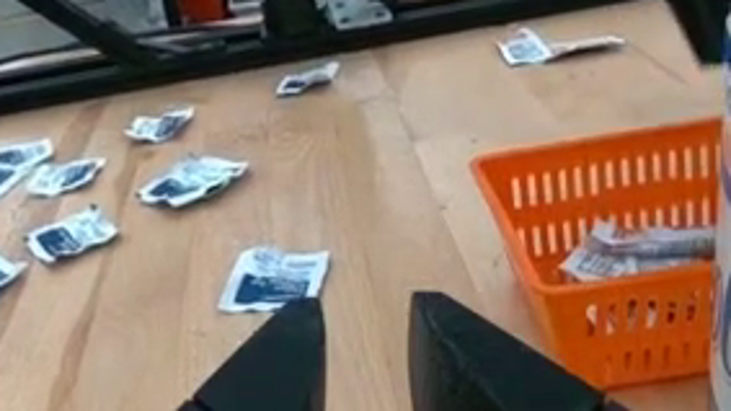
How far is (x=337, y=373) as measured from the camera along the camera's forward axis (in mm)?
354

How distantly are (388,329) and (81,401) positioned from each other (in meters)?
0.14

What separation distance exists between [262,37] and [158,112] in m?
0.14

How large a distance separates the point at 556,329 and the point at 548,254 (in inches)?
3.74

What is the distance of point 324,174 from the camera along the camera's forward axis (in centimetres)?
52.4

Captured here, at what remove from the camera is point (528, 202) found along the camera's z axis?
0.39 m

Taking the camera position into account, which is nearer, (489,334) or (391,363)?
(489,334)

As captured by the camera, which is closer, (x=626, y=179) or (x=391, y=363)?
(x=391, y=363)

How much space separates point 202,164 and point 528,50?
27.6 cm

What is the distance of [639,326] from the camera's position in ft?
1.00

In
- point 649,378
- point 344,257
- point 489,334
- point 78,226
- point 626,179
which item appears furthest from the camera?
point 78,226

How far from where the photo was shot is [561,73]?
61.3 cm

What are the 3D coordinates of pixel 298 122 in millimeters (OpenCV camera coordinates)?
(-50, -60, 604)

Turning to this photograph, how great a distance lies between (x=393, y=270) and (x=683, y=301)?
15.2 centimetres

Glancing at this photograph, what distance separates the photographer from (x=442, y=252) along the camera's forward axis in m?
0.43

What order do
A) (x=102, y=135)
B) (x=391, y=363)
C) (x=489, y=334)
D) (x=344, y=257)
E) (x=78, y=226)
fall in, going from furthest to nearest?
(x=102, y=135) > (x=78, y=226) > (x=344, y=257) > (x=391, y=363) > (x=489, y=334)

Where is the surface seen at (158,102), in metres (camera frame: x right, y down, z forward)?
(-0.175, -0.087, 0.688)

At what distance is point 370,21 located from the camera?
0.74 metres

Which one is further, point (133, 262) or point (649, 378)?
point (133, 262)

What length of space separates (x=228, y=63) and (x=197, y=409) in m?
0.68

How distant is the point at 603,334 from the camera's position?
30.5cm

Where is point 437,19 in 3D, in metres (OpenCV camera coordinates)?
(0.061, -0.161, 0.732)

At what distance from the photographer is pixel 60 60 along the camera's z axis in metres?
0.77
